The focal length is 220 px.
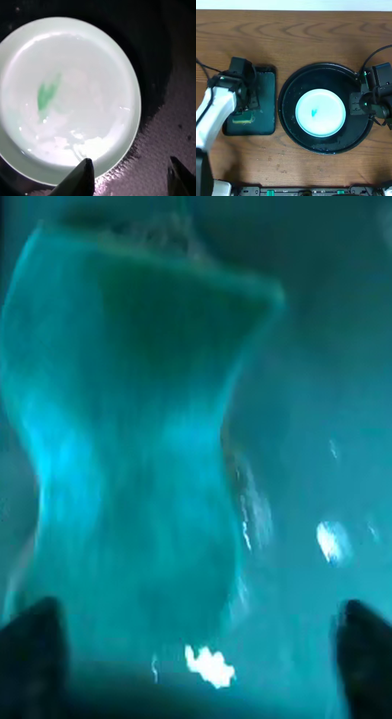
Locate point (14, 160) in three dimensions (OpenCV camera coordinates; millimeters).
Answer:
(-98, 75, 274)

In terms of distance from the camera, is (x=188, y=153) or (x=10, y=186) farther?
(x=10, y=186)

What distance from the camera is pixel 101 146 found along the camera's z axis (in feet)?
0.821

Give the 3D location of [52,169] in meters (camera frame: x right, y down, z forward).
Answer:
(-0.054, 0.085, 0.268)

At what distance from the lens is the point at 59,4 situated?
252 millimetres

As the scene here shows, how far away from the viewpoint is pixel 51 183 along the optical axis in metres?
0.263

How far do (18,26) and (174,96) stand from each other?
0.653 feet

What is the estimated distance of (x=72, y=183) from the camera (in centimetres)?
7.2

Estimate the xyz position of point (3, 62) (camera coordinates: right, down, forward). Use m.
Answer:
(-0.111, -0.043, 0.273)

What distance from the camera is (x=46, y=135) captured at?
0.879ft

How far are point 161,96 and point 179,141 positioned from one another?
53mm

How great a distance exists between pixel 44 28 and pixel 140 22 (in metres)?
0.109

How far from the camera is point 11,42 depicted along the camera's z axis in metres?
0.266

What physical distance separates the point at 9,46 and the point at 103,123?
143 mm

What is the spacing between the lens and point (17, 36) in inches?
10.38

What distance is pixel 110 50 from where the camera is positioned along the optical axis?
23.5cm

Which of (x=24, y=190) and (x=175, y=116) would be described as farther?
(x=24, y=190)

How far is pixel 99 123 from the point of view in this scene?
24.9 centimetres

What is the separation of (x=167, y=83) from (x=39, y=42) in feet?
0.505

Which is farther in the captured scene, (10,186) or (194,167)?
(10,186)

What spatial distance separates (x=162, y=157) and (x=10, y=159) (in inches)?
7.11
